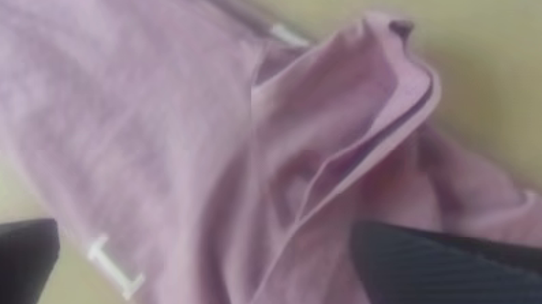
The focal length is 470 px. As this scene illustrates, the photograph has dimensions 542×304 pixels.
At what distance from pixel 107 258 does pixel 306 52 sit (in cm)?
13.5

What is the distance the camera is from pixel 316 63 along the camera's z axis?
0.206 meters

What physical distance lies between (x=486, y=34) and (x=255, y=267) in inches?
6.66

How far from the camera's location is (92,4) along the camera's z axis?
0.753 ft

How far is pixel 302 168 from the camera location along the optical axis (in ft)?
0.673

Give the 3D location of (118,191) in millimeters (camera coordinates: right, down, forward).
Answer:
(-71, 19, 212)

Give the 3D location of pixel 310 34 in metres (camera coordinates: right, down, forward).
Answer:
(0.020, -0.058, 0.228)

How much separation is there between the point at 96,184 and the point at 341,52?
0.130 meters

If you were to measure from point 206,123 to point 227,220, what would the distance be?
0.154 feet

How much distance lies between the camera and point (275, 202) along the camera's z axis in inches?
8.05

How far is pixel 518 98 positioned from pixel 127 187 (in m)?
0.204

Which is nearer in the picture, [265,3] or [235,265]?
[235,265]

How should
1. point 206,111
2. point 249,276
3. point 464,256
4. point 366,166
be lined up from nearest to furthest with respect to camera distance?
point 464,256 → point 366,166 → point 249,276 → point 206,111

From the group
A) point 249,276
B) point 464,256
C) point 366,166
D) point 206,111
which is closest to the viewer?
point 464,256

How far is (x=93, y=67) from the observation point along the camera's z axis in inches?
8.78

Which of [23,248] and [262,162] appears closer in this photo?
[23,248]

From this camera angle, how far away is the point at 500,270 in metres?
0.061

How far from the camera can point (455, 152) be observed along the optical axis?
0.212 metres

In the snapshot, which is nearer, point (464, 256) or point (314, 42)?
point (464, 256)

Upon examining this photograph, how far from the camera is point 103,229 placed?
0.683ft

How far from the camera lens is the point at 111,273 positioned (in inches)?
8.05

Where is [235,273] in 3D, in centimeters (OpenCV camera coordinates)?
(-1.4, 5.2, 19.7)
